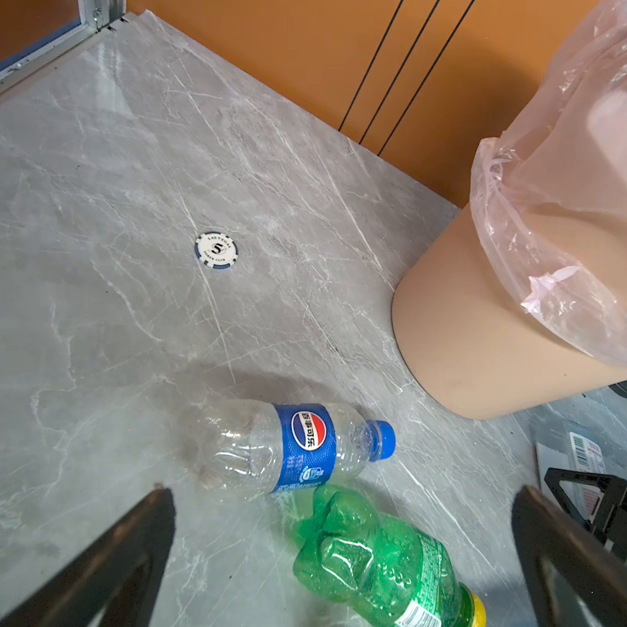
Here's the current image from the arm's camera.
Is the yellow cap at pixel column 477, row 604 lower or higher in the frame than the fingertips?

In the frame, the yellow cap at pixel column 477, row 604 appears lower than the fingertips.

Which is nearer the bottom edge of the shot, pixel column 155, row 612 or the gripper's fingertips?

Pixel column 155, row 612 is nearer the bottom of the shot than the gripper's fingertips.

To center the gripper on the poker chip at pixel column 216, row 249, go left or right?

It's left for the poker chip at pixel column 216, row 249.

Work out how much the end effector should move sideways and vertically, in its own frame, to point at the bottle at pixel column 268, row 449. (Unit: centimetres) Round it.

To line the gripper up with the bottle at pixel column 268, row 449 in its own frame, it should move 5 centimetres left and 9 centimetres down.

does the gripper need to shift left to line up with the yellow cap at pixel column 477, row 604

nope

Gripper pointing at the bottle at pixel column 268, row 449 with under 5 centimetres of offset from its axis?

nope

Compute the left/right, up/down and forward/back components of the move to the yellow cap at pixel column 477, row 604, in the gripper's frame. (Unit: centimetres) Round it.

The hand-frame displacement from the fingertips to the yellow cap at pixel column 477, row 604 is 10 centimetres right, 22 centimetres down and 8 centimetres forward.

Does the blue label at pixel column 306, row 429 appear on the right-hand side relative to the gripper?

nope

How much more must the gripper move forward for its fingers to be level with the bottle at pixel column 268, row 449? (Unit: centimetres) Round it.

It's 10 centimetres.

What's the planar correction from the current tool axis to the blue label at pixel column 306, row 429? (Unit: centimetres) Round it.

Move the gripper 2 centimetres left and 9 centimetres down.

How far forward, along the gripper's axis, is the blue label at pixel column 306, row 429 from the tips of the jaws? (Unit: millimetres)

Estimated 119 millimetres.

